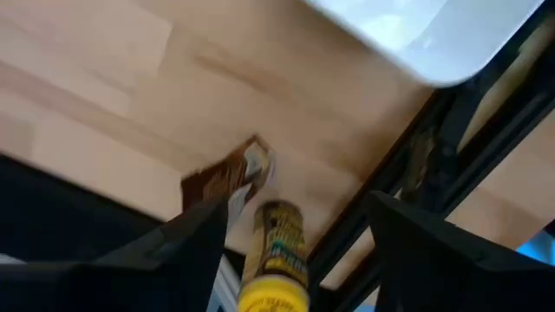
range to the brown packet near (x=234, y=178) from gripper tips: 0.08 m
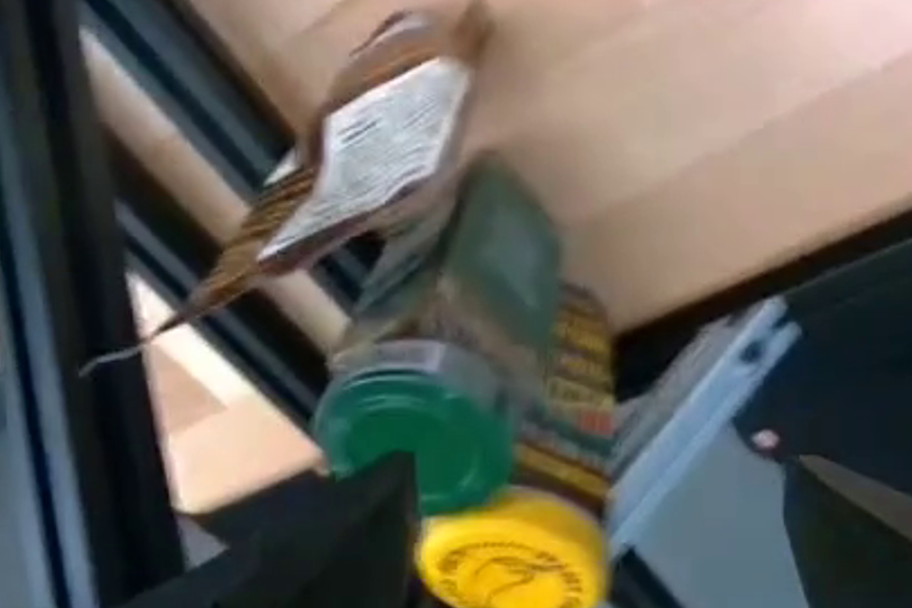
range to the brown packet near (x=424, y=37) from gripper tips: 0.13 m
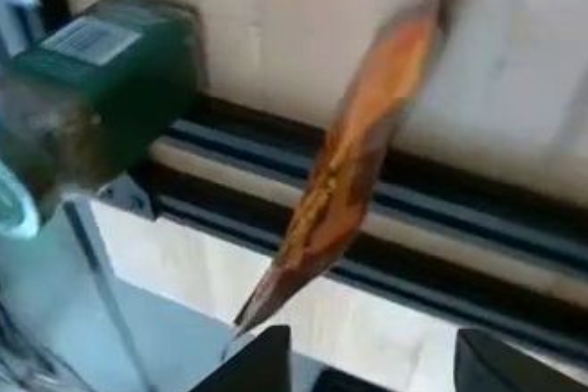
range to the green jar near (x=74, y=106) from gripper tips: 0.14 m
